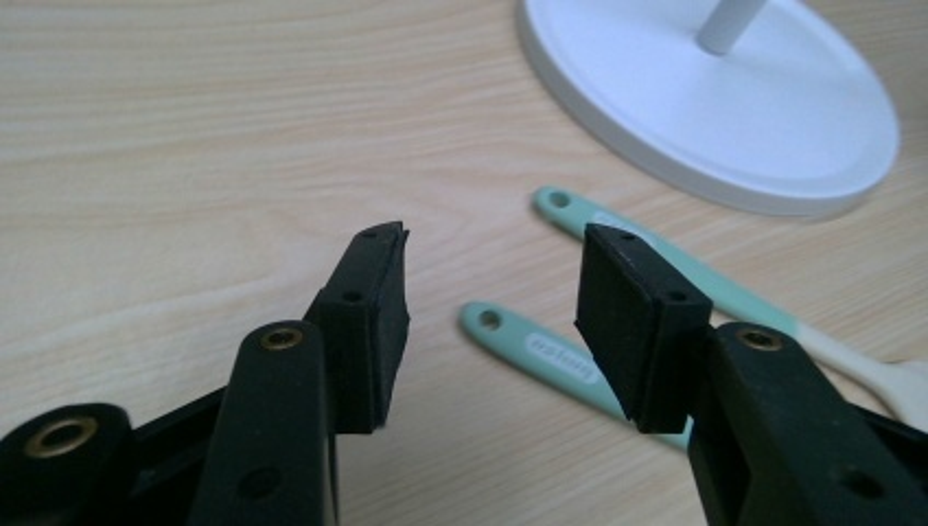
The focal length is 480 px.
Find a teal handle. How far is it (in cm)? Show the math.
Location: (506, 334)
Opposite edges: (537, 378), (559, 338)
Apparent span = sqrt((559 - 537)^2 + (378 - 338)^2) = 46 px
Real span: about 1.4 cm
Depth = focal length * real span / apparent span = 480 * 1.4 / 46 = 14.6 cm
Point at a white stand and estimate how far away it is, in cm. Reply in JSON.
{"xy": [749, 115], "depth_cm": 22.6}
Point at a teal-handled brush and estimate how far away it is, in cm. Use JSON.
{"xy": [894, 380], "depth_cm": 17.5}
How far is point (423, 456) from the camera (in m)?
0.129
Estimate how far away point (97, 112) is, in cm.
16.3
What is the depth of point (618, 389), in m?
0.089
